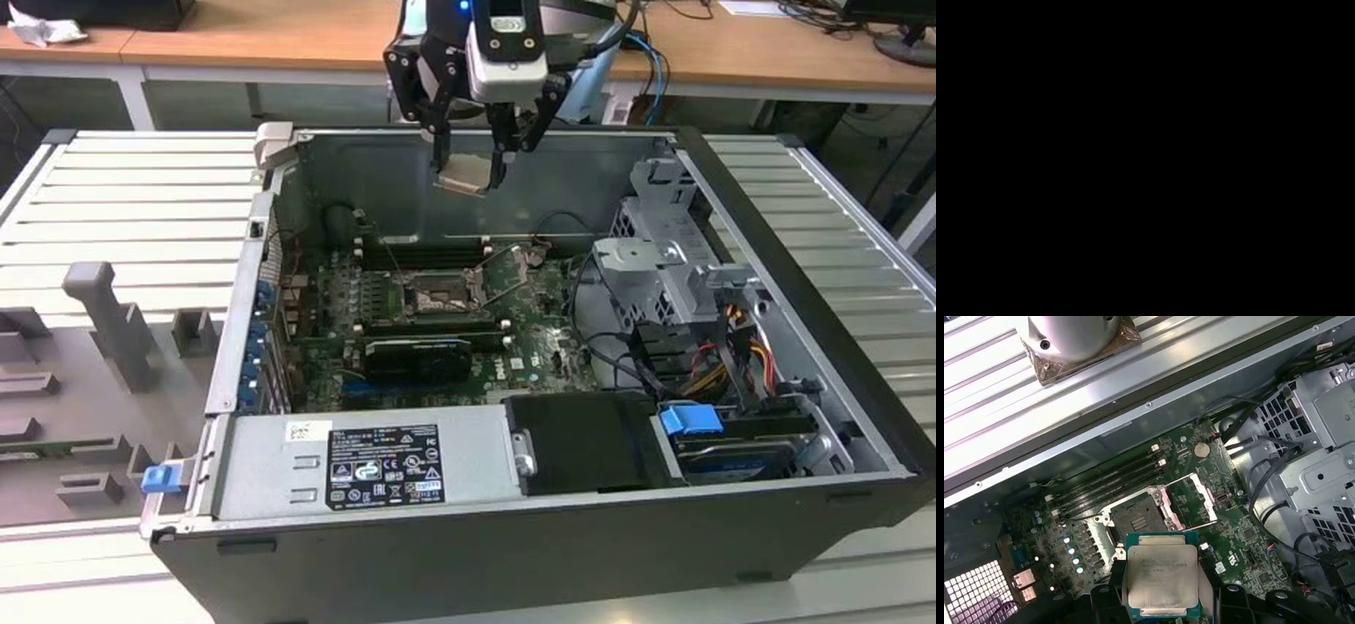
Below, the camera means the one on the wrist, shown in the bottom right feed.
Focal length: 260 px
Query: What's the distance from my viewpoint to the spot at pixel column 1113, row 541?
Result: About 12.7in from the camera.
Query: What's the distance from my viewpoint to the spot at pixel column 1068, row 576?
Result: About 12.7in from the camera.
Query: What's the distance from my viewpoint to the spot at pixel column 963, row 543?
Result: About 9.1in from the camera.
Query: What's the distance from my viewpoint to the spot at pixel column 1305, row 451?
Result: About 10.7in from the camera.
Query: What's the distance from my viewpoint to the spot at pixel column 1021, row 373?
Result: About 14.7in from the camera.
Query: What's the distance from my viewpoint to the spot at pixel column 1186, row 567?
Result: About 6.1in from the camera.
